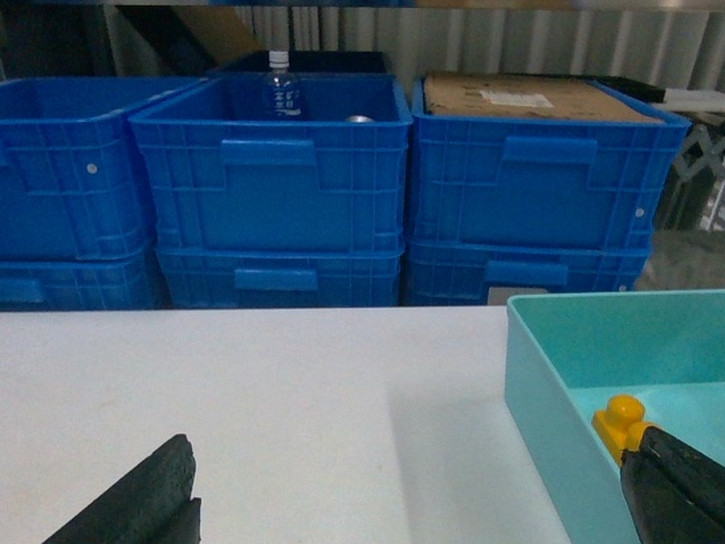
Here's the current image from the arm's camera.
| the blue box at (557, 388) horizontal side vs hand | Right. |
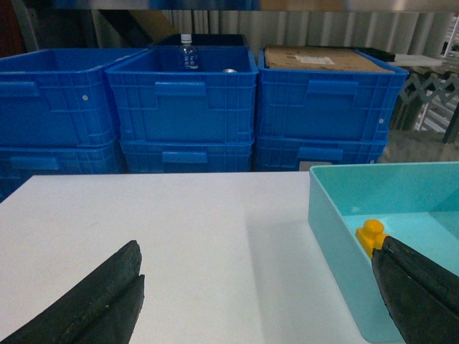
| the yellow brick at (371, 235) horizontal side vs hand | Right. |
